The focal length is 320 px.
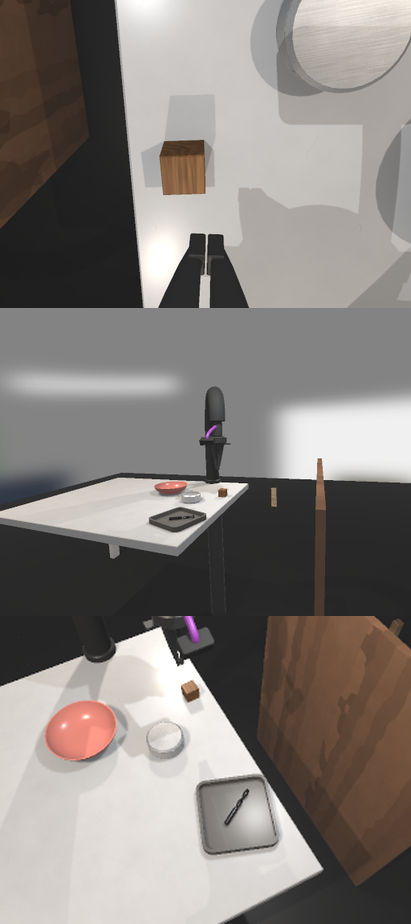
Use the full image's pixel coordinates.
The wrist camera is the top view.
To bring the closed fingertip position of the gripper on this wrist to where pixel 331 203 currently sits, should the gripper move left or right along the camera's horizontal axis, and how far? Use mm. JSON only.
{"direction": "right", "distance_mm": 117}

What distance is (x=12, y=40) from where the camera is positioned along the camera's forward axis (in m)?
0.684

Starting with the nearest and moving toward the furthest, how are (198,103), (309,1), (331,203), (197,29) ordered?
(309,1)
(197,29)
(198,103)
(331,203)

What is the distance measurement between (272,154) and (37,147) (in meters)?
0.708

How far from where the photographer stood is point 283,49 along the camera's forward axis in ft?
0.716

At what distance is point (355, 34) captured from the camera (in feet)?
0.667

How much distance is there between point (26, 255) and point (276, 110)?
1.465 m

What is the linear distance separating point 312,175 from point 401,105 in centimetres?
9.0

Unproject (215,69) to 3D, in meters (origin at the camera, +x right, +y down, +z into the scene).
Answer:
(0.008, -0.065, 0.246)

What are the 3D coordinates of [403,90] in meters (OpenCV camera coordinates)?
(0.159, -0.051, 0.253)

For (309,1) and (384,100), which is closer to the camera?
(309,1)

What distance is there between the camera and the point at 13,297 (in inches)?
57.64

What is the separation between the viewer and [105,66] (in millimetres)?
1058

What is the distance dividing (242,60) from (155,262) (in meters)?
0.213

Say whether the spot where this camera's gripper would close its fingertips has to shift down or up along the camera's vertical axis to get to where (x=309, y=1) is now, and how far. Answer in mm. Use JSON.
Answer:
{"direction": "up", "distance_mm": 138}

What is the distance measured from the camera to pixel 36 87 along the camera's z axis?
0.786m

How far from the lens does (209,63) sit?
24.4 centimetres

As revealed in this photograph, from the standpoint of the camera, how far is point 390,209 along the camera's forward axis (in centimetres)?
29.7

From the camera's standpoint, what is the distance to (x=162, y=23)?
23.2cm

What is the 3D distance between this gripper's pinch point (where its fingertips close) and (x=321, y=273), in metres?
0.225

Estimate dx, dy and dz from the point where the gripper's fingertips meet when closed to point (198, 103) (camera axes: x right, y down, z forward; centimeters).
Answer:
(-0.7, -8.4, 10.2)

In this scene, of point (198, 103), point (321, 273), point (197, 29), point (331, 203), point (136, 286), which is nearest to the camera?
point (197, 29)

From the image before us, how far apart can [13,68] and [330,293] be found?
0.737 meters

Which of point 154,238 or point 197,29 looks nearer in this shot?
point 197,29

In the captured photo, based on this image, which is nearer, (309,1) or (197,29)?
(309,1)

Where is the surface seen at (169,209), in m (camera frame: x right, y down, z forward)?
(-0.034, 0.051, 0.295)
